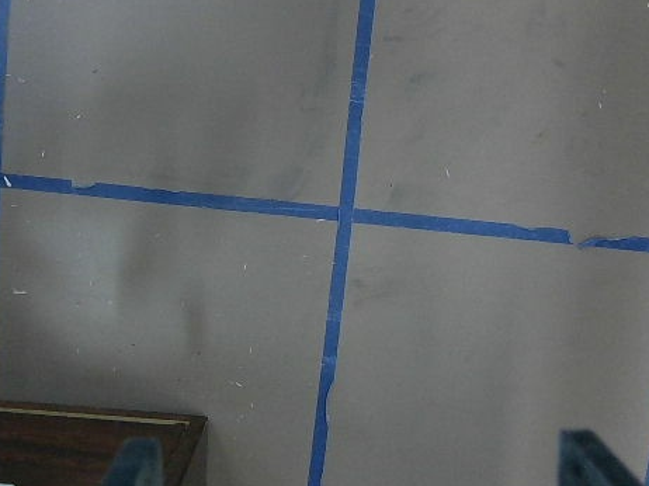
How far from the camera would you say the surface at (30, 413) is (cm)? 45.2
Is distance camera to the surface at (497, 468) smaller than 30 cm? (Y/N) N
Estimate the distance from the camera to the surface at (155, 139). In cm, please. 43.9
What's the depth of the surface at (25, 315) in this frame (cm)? 45.9
